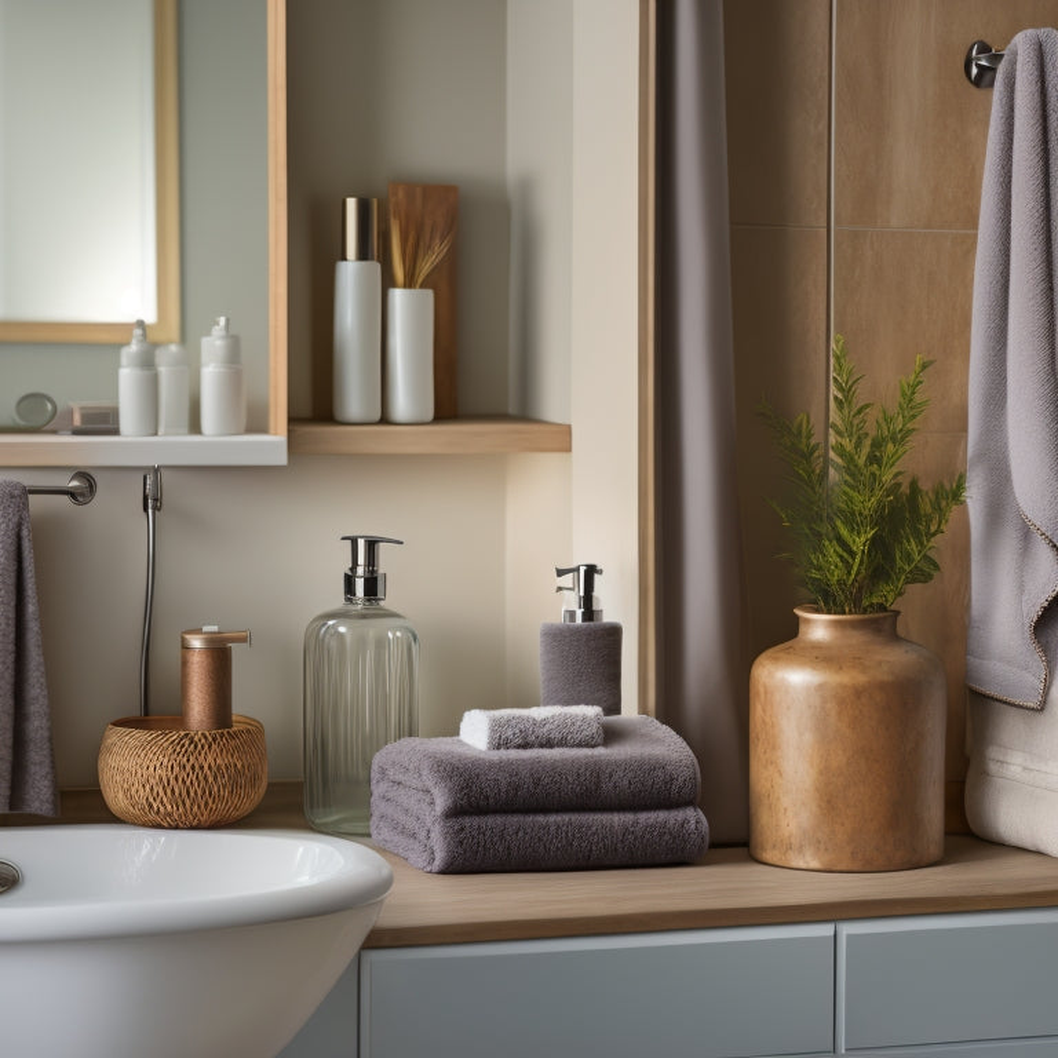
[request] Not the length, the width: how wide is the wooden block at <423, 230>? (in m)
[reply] 0.053
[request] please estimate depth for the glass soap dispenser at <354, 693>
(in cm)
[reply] 183.0
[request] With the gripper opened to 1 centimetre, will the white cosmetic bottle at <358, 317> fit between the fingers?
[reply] No
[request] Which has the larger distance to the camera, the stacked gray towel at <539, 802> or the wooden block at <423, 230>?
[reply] wooden block
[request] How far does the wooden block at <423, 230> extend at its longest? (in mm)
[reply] 194
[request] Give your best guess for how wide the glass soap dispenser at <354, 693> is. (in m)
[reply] 0.090
